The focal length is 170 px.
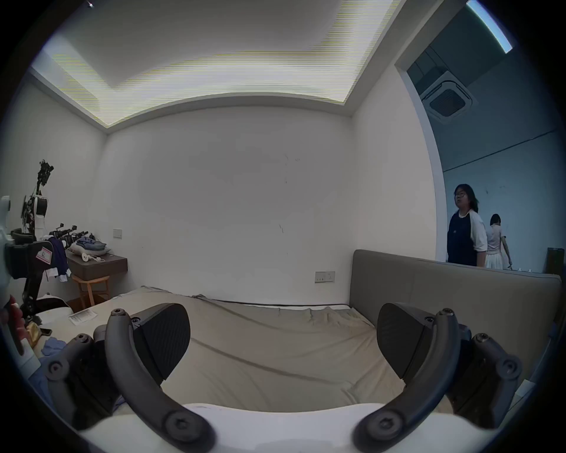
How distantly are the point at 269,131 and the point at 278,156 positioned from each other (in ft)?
0.931

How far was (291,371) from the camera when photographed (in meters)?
0.554

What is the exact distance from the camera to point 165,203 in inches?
52.12

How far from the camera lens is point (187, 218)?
4.374 feet

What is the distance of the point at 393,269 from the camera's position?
81.1 centimetres

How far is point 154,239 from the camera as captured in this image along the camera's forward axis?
1298mm

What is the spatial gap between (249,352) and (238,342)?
0.106 m

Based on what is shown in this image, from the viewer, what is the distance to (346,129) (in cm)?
147.1

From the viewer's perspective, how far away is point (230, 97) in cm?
128.2

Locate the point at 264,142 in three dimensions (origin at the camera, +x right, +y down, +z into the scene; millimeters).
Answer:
(-171, -769, 1409)

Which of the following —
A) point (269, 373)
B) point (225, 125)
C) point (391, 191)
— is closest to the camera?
point (269, 373)

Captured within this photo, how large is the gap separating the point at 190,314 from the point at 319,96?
218.1 cm

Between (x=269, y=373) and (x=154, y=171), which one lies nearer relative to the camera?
(x=269, y=373)

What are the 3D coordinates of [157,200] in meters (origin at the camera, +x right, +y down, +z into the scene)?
(-1.217, -0.254, 1.318)

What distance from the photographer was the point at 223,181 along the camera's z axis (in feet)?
4.495

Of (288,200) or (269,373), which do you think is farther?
(288,200)

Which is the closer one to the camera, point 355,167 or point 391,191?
point 391,191

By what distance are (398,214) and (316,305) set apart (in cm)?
98.9

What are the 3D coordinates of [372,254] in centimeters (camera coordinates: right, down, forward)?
(64.2, 19.6, 107.9)

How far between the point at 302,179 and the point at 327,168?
26.2 centimetres

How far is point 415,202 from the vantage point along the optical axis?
2.436 feet

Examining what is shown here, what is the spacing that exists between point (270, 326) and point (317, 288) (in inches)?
22.48

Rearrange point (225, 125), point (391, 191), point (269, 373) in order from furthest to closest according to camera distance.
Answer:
point (225, 125), point (391, 191), point (269, 373)
